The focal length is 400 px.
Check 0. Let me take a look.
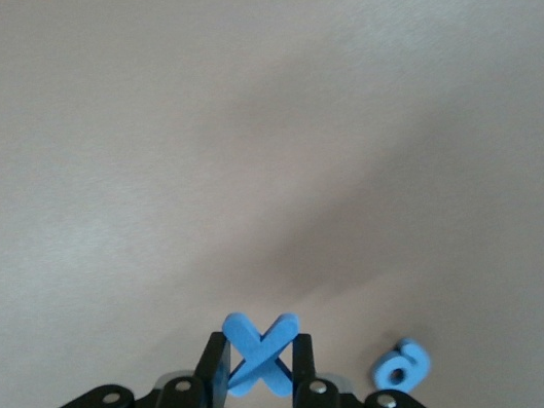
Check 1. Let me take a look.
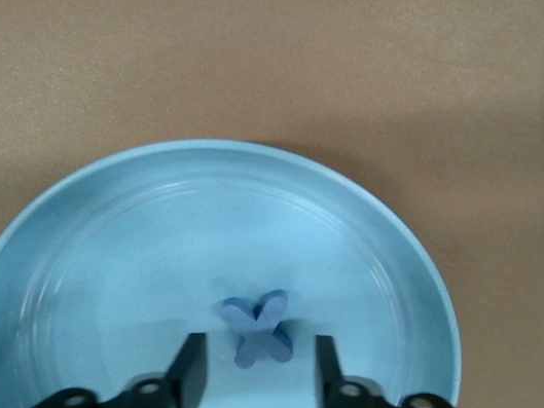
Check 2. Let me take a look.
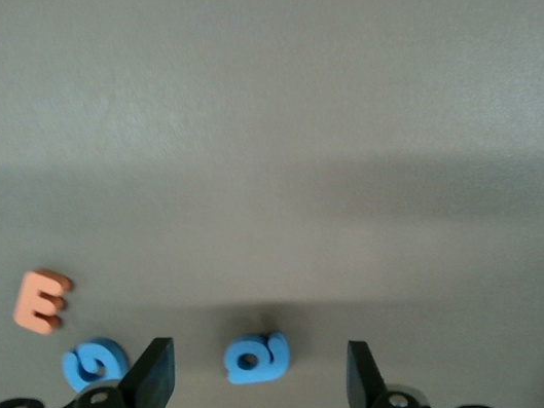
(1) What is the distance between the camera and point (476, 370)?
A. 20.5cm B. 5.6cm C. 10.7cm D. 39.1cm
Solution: A
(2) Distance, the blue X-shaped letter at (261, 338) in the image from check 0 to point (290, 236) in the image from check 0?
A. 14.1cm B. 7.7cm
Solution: B
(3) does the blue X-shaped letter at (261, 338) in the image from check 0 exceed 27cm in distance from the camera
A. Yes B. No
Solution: B
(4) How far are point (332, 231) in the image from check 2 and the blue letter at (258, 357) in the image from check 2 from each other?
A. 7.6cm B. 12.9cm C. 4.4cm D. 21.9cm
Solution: A
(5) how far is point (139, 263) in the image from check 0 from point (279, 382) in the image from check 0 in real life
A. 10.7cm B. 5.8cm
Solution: A
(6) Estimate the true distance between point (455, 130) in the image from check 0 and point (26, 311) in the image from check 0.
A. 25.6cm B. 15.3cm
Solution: A
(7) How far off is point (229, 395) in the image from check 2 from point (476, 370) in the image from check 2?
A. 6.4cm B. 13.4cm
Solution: B
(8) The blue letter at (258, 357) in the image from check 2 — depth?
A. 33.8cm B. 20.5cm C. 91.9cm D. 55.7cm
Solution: B
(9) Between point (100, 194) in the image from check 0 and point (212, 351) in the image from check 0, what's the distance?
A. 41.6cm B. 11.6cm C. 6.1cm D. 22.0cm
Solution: B
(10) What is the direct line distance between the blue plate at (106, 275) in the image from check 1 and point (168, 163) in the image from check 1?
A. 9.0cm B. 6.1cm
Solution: B
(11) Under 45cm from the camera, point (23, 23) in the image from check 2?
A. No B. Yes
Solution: B
